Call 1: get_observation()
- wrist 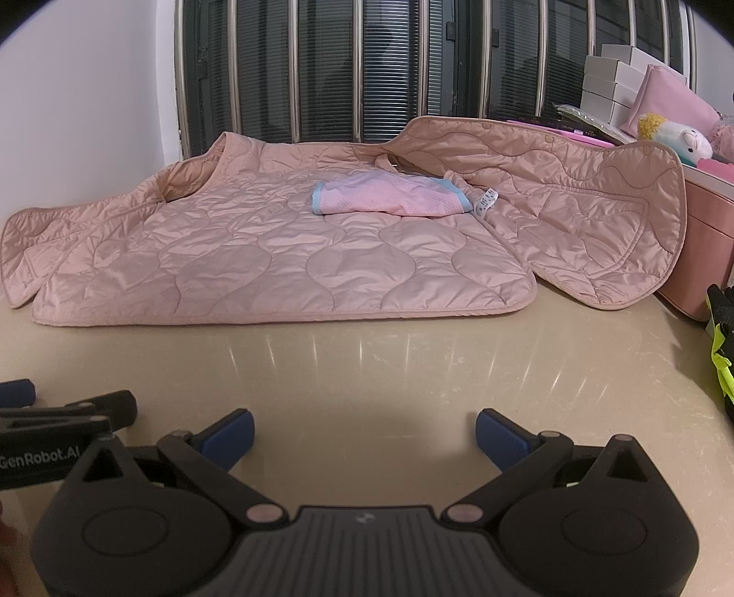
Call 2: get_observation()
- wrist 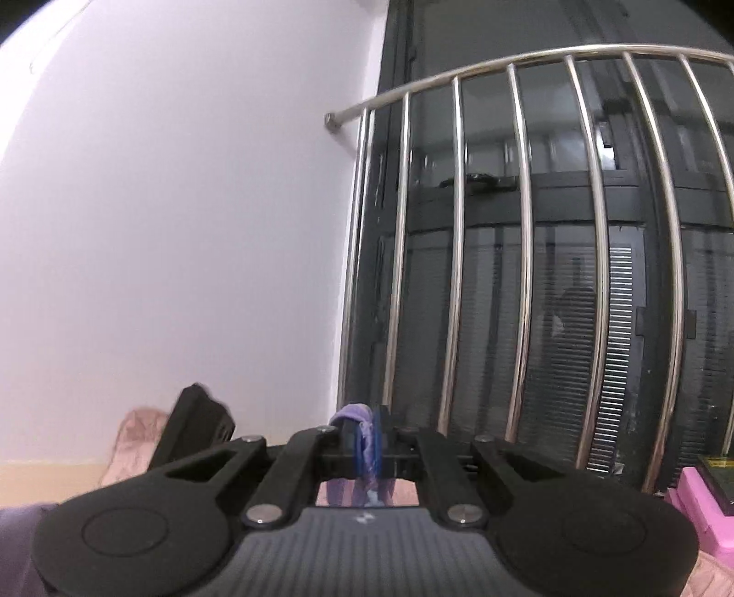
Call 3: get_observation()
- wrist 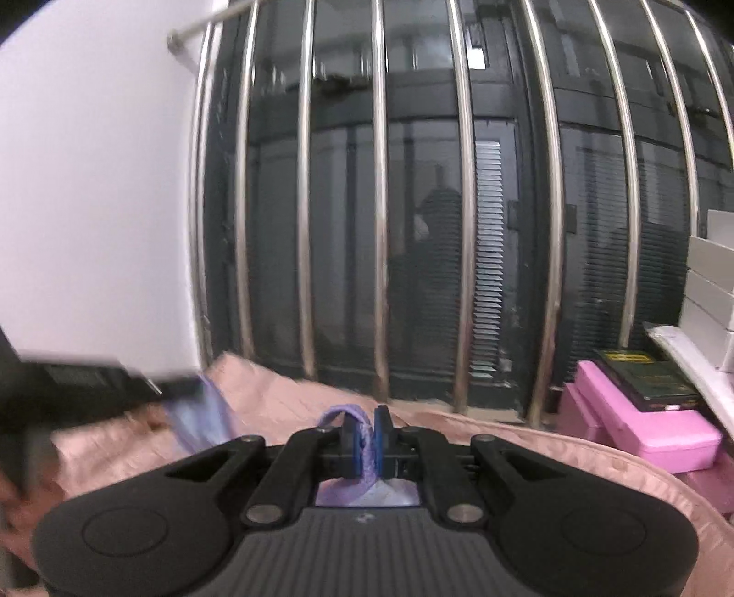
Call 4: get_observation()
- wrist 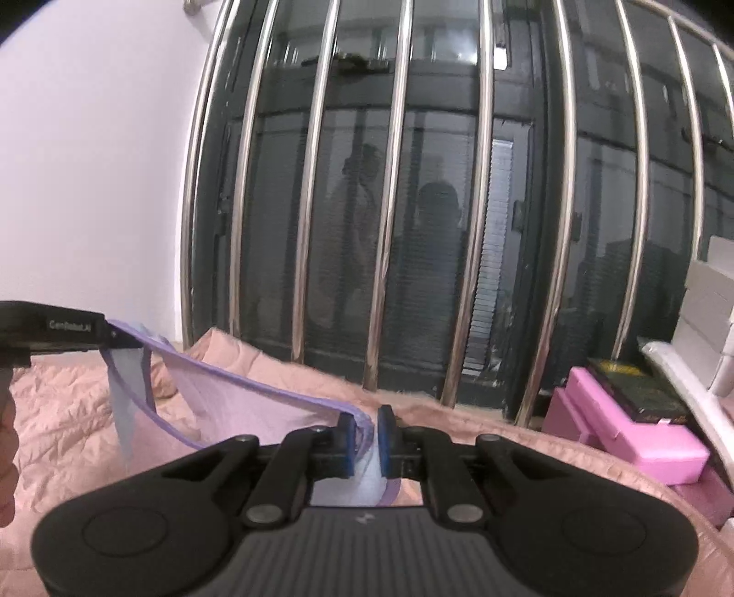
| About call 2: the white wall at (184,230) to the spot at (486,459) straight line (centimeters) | 69.0 |
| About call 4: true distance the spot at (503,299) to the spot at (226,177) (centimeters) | 60.4 |
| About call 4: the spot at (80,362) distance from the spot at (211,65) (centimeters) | 65.1 |
